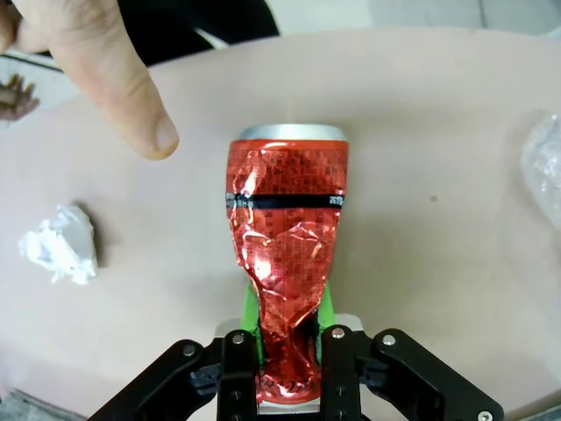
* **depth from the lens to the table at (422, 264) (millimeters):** 161
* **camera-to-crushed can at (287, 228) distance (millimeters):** 118
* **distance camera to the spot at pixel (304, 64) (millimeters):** 157
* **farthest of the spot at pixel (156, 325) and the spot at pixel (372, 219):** spot at pixel (156, 325)
